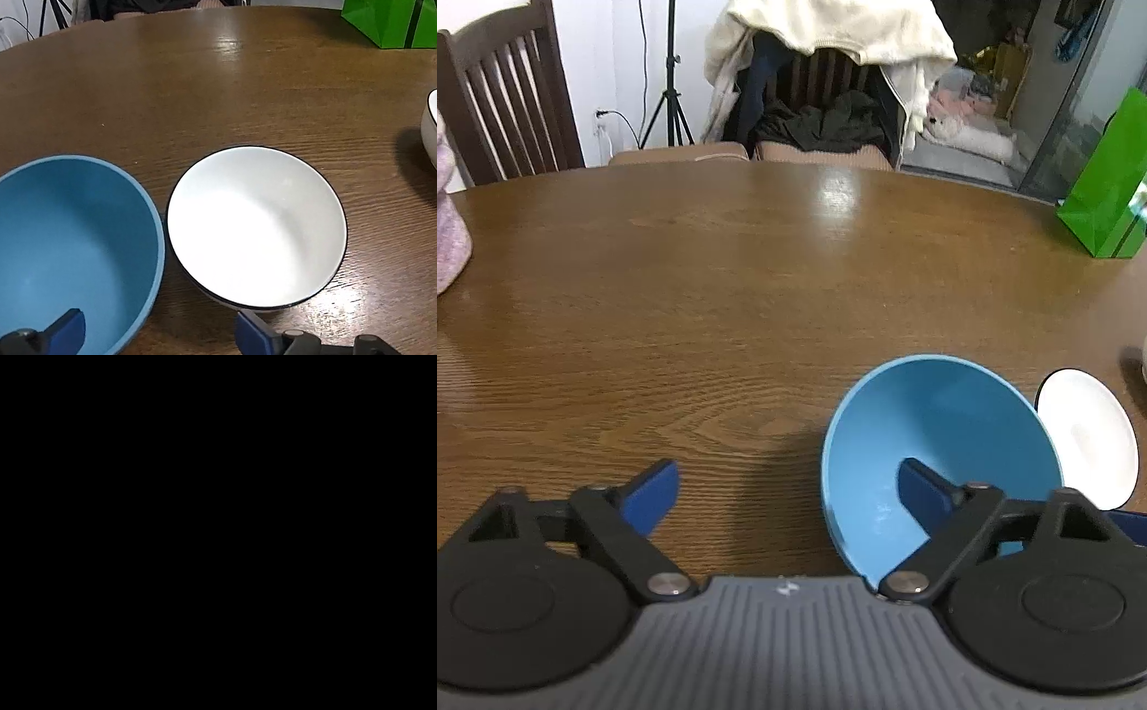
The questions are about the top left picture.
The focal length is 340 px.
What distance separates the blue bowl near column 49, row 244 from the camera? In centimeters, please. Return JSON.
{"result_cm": 23.2}
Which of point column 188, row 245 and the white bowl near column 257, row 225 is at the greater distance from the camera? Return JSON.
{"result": "white bowl near column 257, row 225"}
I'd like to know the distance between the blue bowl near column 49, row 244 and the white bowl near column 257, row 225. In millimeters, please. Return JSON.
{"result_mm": 159}
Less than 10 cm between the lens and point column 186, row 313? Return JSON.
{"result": false}
